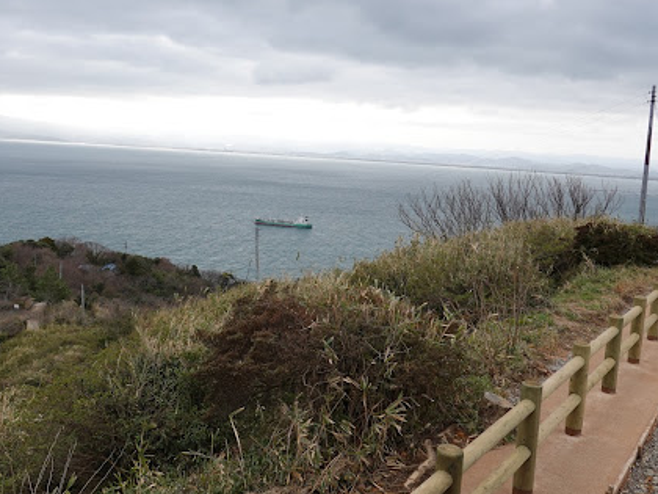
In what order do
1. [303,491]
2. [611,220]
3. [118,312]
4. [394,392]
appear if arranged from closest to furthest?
[303,491]
[394,392]
[611,220]
[118,312]

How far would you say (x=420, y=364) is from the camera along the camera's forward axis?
5533 millimetres

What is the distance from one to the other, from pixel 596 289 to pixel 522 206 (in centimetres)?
1089

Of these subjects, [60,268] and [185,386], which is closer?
[185,386]

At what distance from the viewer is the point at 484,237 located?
40.2ft

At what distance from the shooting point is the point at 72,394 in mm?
6389

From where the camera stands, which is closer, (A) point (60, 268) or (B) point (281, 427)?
(B) point (281, 427)

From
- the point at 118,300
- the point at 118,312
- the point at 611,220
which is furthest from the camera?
the point at 118,300

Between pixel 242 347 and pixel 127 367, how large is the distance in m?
1.48

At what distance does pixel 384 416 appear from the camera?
5.19 m

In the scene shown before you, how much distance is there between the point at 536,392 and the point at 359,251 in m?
47.6

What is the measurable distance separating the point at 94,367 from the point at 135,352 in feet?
1.58

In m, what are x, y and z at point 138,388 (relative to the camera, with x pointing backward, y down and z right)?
(-6.18, 1.40, -1.90)

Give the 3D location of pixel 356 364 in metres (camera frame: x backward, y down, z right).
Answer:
(-5.63, 1.04, 0.24)

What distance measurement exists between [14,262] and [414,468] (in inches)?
1743

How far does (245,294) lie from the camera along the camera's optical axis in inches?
347

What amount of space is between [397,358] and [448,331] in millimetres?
1658

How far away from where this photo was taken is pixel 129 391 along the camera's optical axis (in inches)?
244

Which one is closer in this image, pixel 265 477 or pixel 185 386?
pixel 265 477

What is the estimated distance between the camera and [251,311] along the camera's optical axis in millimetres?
6544

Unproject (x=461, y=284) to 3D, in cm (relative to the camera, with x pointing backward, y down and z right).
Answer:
(-983, 58, 204)

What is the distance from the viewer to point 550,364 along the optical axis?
743 centimetres

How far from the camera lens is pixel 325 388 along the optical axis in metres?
5.64
